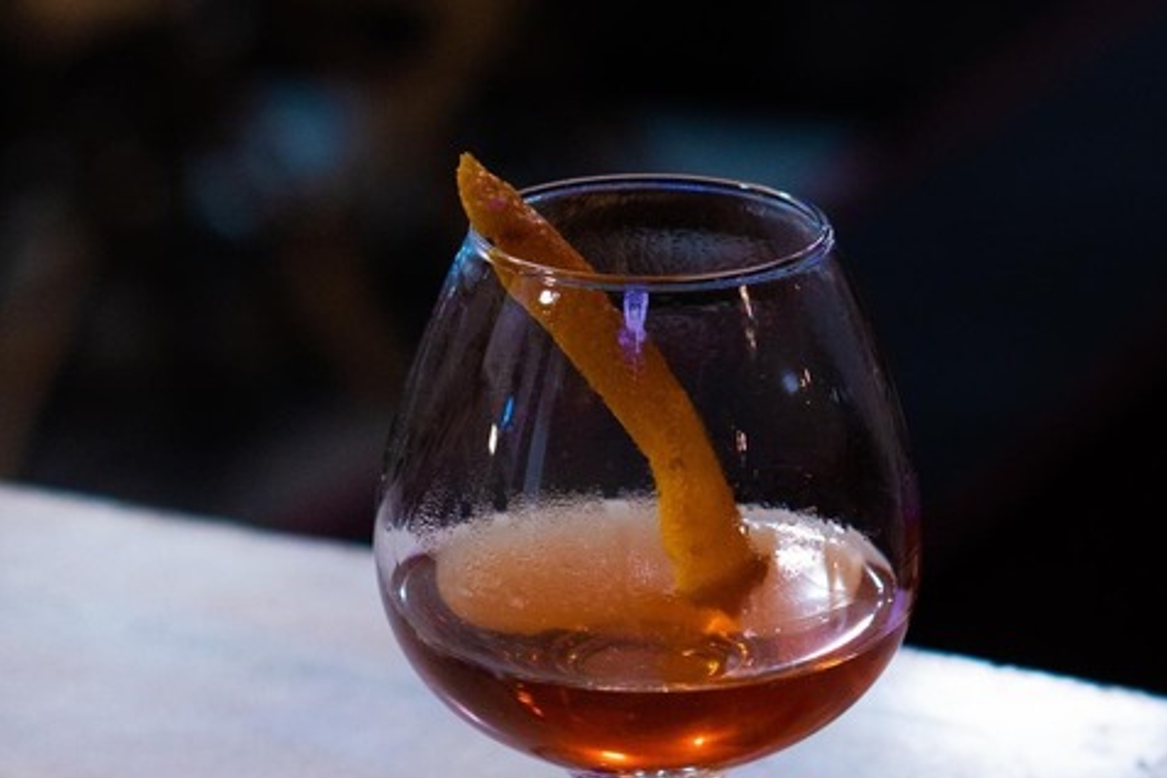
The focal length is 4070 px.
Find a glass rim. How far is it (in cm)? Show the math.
Location: (671, 280)
Opposite edges: (466, 240), (833, 231)
Size in the image = √((833 - 466)² + (240 - 231)²) = 367 px
Physical size ≈ 5.7 cm
Depth = focal length · physical size / size in the image = 4070 · 5.7 / 367 = 63.2 cm
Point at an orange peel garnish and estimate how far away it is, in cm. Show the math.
Location: (625, 392)
Opposite edges: (468, 152), (747, 593)
Size in the image = √((747 - 468)² + (593 - 152)²) = 522 px
Physical size ≈ 8.0 cm
Depth = focal length · physical size / size in the image = 4070 · 8.0 / 522 = 62.4 cm
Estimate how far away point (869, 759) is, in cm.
73.6
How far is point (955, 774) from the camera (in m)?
0.73
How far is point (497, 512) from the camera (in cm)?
63.8
